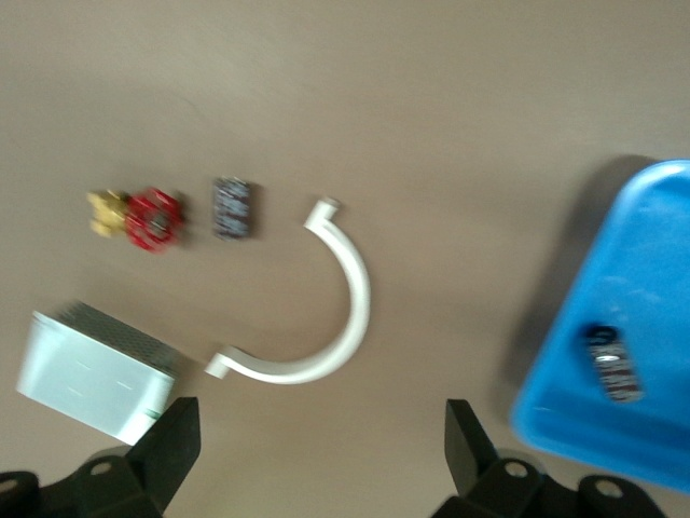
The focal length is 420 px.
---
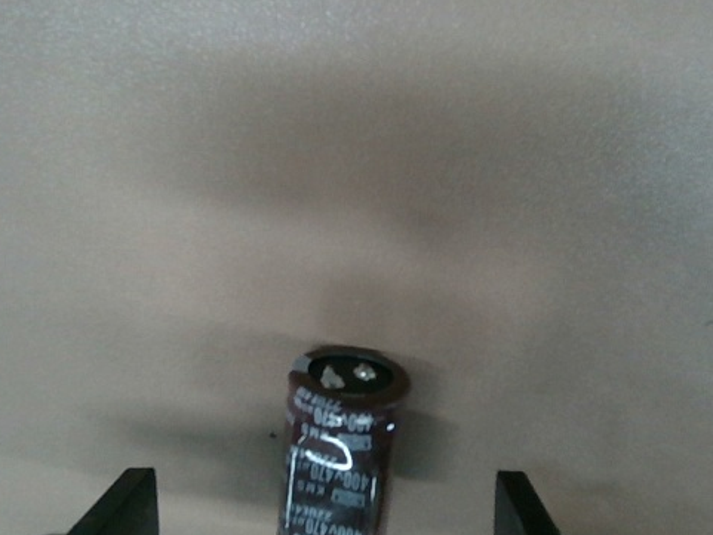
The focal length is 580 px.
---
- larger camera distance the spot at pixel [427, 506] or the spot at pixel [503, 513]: The spot at pixel [427, 506]
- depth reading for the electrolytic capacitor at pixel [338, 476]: 14 centimeters
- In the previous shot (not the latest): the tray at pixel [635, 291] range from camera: 35 centimeters
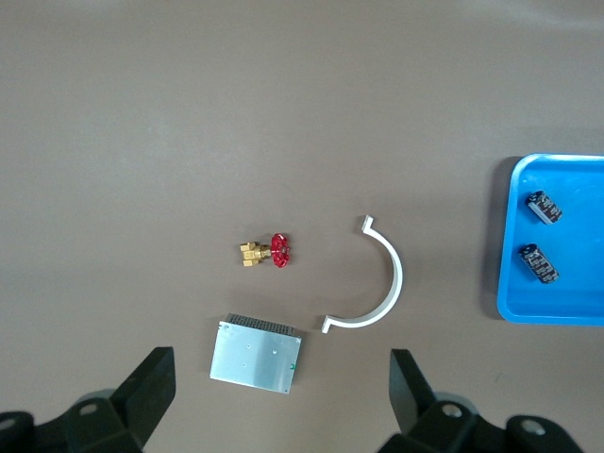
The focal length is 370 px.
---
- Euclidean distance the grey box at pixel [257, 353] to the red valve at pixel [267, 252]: 16 centimeters
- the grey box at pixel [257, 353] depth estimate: 57 centimeters
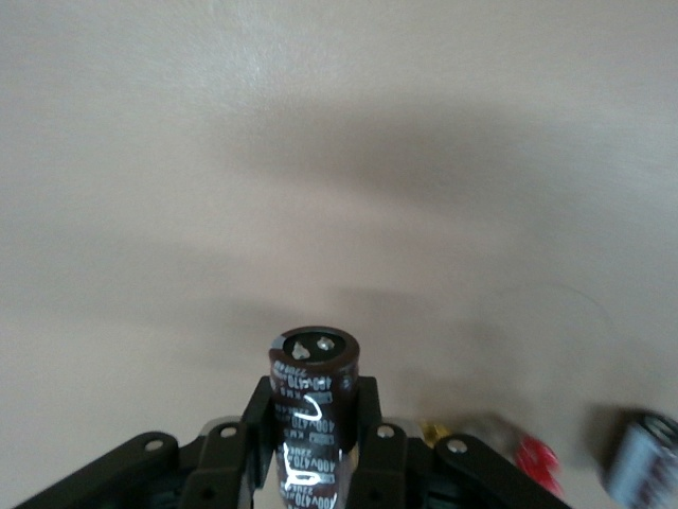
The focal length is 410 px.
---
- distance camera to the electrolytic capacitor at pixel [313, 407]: 13 centimeters
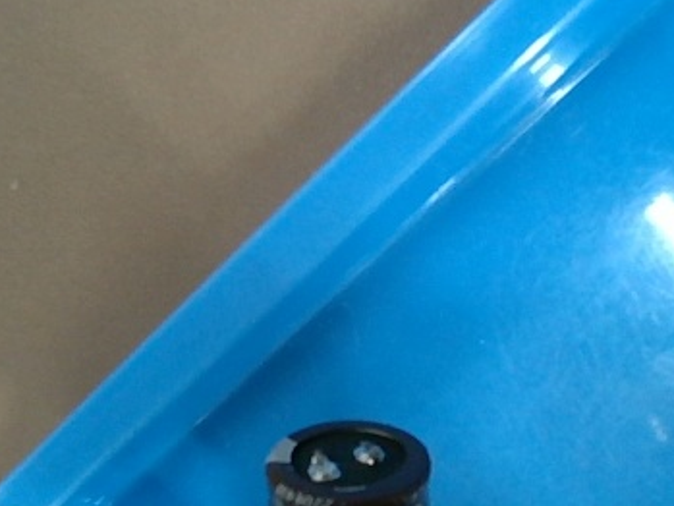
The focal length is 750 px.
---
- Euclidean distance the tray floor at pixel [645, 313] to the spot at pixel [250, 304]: 9 centimeters
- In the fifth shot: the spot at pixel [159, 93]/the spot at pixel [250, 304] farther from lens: The spot at pixel [159, 93]
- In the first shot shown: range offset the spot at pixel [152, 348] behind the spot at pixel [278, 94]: 7 centimeters
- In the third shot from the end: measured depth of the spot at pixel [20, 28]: 54 centimeters
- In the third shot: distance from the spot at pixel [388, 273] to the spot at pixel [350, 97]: 28 centimeters
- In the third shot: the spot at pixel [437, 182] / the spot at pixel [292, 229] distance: 24 centimeters
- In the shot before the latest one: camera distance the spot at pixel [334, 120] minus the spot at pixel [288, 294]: -3 centimeters
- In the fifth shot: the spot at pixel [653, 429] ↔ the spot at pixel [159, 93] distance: 15 centimeters
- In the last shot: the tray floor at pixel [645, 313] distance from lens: 18 centimeters
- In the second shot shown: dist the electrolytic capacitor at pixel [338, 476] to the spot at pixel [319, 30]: 10 centimeters
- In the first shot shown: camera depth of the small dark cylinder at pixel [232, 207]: 33 centimeters
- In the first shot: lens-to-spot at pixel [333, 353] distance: 37 centimeters
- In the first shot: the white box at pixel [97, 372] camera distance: 38 centimeters
